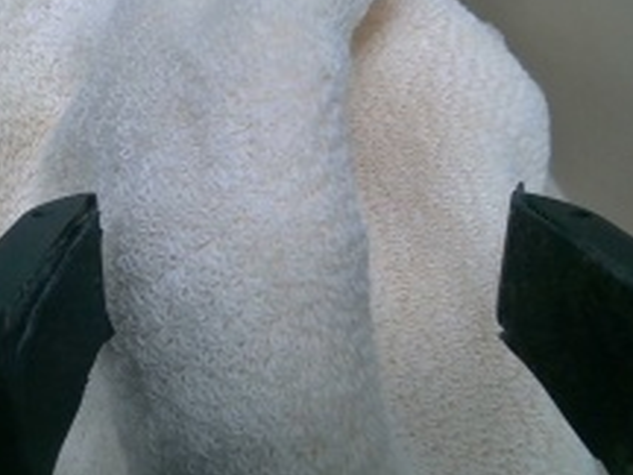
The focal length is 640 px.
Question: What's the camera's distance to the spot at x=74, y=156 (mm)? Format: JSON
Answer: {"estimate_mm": 123}

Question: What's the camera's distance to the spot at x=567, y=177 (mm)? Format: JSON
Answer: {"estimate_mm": 211}

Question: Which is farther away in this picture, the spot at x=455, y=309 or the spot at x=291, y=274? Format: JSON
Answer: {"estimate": "spot at x=455, y=309"}

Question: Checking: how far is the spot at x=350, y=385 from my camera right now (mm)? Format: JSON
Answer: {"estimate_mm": 94}

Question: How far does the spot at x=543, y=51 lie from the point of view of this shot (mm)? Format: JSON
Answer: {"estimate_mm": 193}

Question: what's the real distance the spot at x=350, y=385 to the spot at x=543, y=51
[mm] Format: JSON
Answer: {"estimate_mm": 139}

